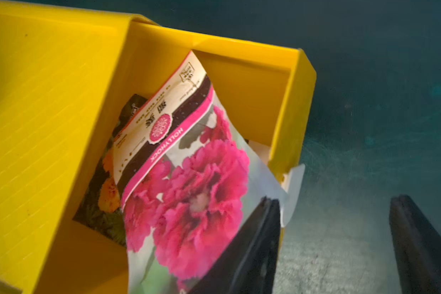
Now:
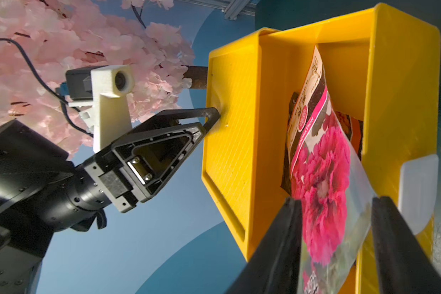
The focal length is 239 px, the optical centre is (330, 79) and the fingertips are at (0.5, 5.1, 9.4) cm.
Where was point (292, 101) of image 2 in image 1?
[131, 105]
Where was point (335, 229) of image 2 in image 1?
[222, 237]
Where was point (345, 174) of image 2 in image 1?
[241, 183]
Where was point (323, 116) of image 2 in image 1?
[201, 128]
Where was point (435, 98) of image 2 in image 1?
[305, 123]
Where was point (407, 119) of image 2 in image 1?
[291, 138]
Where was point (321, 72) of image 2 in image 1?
[200, 82]
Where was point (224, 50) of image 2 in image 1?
[21, 10]
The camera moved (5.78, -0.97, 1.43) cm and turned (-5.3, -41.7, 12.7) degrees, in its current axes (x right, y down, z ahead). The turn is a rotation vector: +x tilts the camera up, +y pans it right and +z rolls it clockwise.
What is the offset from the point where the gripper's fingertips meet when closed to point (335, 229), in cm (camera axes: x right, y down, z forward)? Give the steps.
Same point in image 1: (222, 237)
Lens distortion: small
With the camera's turn undone = (222, 237) rotated by (5.3, 41.7, -12.7) degrees = (438, 206)
Shift in x = 438 - 335 = 103 px
Pixels from centre = 438 - 330 = 108 px
Depth = (focal length * move right - pixels from centre * move ahead) / shift = (239 * 5.78 - 108 * 1.43) / 103 = (1381.42 - 154.44) / 103 = 1226.98 / 103 = 11.9 cm
Right of the camera ~ 0.3 cm
Down from the camera ~ 7.0 cm
From the fingertips = (right, down, depth) - fingertips = (0.3, 7.0, 11.9) - (0.5, 5.1, 9.4) = (-0.2, 1.9, 2.5) cm
Between the fingers? no
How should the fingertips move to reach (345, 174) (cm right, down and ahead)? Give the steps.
Same point in image 1: (241, 183)
Lens distortion: small
With the camera's turn undone = (241, 183) rotated by (5.3, 41.7, -12.7) degrees = (445, 157)
Shift in x = 445 - 345 = 100 px
Pixels from centre = 445 - 330 = 115 px
Depth = (focal length * move right - pixels from centre * move ahead) / shift = (239 * 5.78 - 115 * 1.43) / 100 = (1381.42 - 164.45) / 100 = 1216.97 / 100 = 12.2 cm
Right of the camera ~ 0.8 cm
Down from the camera ~ 4.5 cm
From the fingertips = (right, down, depth) - fingertips = (0.8, 4.5, 12.2) - (0.5, 5.1, 9.4) = (0.3, -0.6, 2.8) cm
Between the fingers? no
